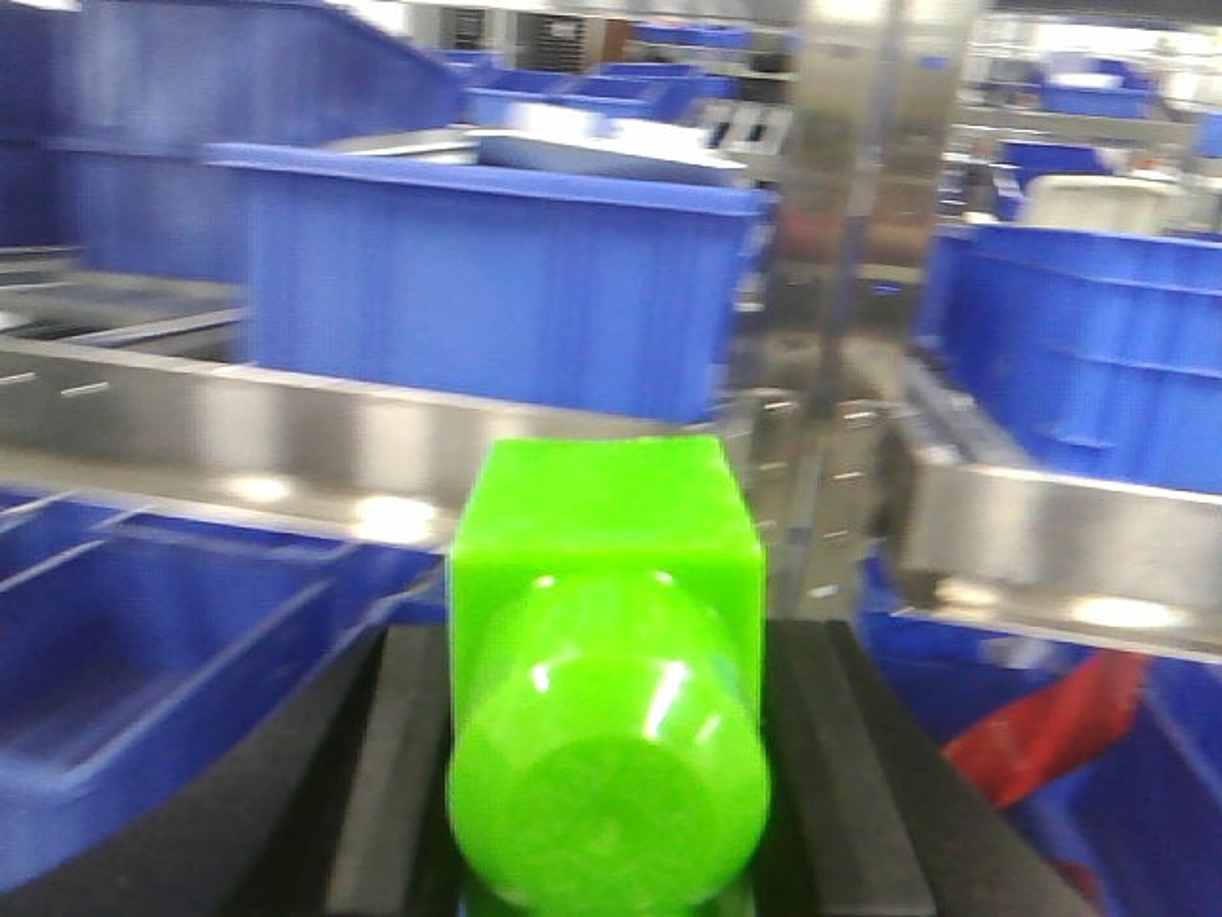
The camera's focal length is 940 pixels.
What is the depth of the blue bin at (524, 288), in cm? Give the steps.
True size ~ 34.3 cm
Endpoints: (250, 264), (729, 307)
Size in the image = sqrt((729 - 250)**2 + (307 - 264)**2) = 481 px
Depth = focal length * true size / size in the image = 940 * 34.3 / 481 = 67.0 cm
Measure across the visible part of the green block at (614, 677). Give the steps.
True size ~ 3.1 cm
Endpoints: (453, 677), (760, 677)
Size in the image = 760 - 453 = 307 px
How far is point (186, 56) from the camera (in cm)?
95.2
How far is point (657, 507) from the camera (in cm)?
9.9
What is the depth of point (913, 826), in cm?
7.6
